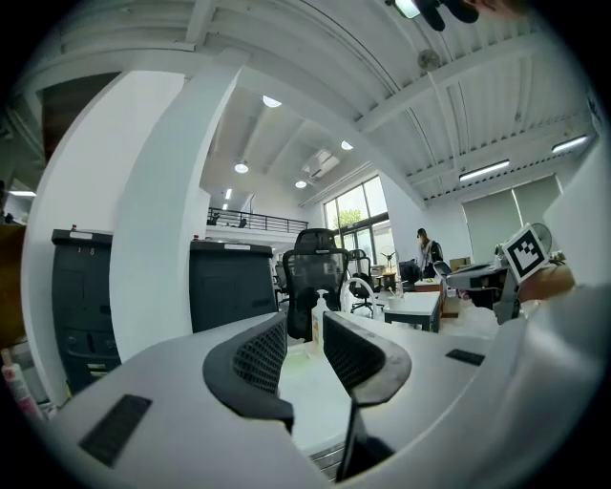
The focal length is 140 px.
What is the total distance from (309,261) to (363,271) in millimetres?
1752

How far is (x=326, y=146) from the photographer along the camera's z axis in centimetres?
531.5

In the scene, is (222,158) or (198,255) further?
(222,158)

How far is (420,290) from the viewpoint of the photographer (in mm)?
1988

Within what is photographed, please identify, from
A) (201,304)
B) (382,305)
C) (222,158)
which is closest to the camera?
(201,304)

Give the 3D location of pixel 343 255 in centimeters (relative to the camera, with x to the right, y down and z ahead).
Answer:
(28.6, 9.2, 108.8)

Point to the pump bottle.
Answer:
(319, 320)

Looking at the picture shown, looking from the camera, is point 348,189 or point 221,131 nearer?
point 221,131

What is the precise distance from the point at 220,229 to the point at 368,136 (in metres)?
5.63

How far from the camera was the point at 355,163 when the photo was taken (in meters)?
5.38

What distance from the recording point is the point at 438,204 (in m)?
3.49

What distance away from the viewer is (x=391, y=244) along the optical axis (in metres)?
4.81

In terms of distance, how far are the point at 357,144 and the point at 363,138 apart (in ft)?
0.37

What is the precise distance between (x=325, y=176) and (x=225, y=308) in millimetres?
7277

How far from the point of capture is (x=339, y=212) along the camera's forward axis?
6.78m

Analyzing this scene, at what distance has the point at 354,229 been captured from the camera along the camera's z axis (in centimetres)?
595.7

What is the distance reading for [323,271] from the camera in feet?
3.47

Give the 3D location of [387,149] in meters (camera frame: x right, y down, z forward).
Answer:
(1.333, -1.551, 1.948)
